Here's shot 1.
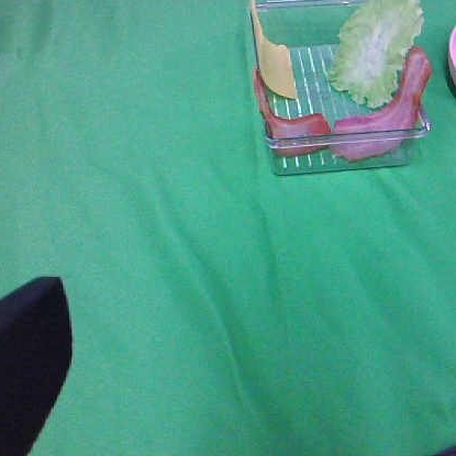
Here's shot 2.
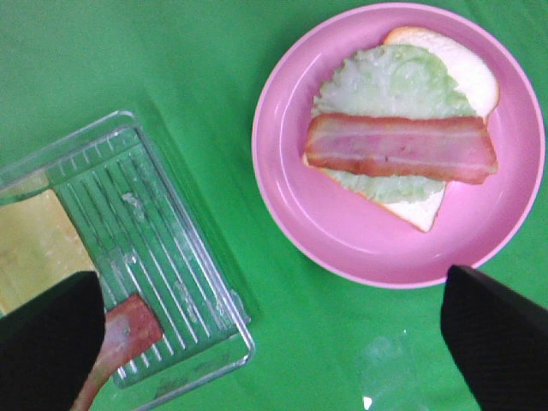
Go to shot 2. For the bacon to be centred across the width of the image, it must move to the left.
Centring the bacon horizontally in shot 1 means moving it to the left.
